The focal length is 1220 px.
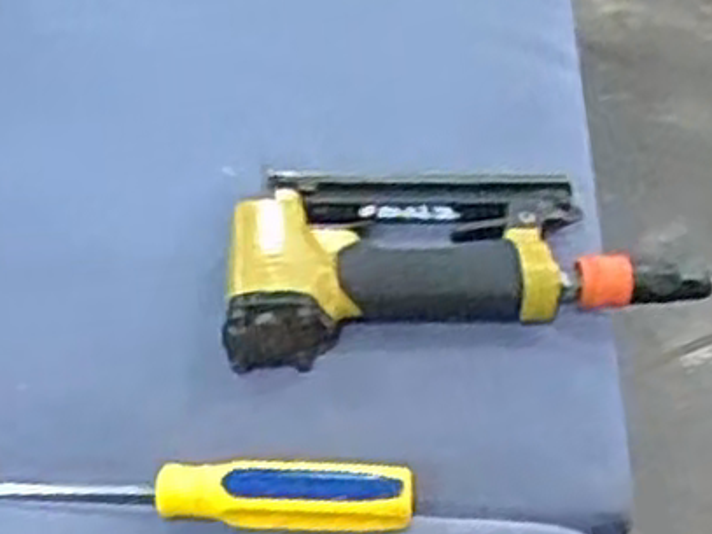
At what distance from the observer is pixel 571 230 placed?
28.60 inches

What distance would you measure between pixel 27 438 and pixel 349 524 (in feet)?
0.553

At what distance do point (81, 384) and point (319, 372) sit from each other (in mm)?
120

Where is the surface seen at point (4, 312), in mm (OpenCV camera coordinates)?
(-191, 25, 683)

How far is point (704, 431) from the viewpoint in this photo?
1.651 m

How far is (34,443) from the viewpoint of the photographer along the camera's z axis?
607mm

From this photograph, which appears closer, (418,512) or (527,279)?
(418,512)

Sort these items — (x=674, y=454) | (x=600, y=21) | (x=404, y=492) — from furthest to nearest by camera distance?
(x=600, y=21) → (x=674, y=454) → (x=404, y=492)

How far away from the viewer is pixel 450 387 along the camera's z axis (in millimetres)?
630

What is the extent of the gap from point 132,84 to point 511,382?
1049 mm

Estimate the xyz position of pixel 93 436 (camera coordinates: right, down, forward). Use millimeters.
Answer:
(-127, 83, 608)

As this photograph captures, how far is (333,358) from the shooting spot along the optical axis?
62.9cm

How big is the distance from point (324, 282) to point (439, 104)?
4.240 ft

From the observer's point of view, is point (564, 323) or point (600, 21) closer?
point (564, 323)

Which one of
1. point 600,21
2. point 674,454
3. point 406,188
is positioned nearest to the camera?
point 406,188

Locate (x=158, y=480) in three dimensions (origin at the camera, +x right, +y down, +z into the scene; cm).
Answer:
(-9.0, 9.7, 56.6)

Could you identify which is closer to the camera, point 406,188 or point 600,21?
point 406,188

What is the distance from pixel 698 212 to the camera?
2038mm

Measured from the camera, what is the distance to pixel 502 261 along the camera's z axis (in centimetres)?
65.3

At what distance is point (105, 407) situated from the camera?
61.7 centimetres

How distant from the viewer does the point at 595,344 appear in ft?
2.137

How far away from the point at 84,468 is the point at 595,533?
246 mm

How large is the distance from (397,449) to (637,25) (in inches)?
81.09
